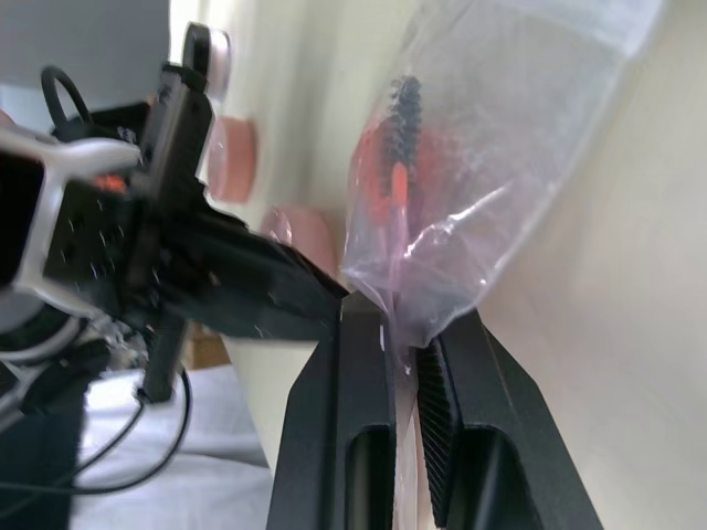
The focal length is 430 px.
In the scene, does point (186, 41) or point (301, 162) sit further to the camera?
point (186, 41)

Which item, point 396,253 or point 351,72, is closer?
point 396,253

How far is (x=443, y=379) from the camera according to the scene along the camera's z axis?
66 millimetres

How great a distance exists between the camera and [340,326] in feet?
0.240

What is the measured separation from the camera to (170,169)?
5.42 inches

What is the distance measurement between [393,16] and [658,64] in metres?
0.095

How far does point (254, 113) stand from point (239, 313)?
0.606 ft

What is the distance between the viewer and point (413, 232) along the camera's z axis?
0.269 ft

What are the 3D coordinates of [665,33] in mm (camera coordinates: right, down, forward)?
(51, -37, 70)

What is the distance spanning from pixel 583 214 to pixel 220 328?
107mm

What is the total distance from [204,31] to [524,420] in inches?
14.67

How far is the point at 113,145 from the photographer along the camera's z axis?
14.4 cm

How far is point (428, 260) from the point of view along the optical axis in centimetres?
7.9

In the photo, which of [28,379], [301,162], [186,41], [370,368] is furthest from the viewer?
[186,41]

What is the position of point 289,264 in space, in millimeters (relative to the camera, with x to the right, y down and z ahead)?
(-18, 1, 124)

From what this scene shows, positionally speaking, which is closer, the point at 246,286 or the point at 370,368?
the point at 370,368

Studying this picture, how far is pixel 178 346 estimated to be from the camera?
0.530 ft

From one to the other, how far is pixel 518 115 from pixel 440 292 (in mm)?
46

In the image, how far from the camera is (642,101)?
7.3 cm

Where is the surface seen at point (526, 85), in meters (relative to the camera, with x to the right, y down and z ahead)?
(0.038, -0.038, 0.093)

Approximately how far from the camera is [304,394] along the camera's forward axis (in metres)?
0.065

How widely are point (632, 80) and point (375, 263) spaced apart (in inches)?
2.20

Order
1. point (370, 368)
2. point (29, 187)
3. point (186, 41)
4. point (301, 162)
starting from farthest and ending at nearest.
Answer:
point (186, 41) > point (301, 162) > point (29, 187) > point (370, 368)
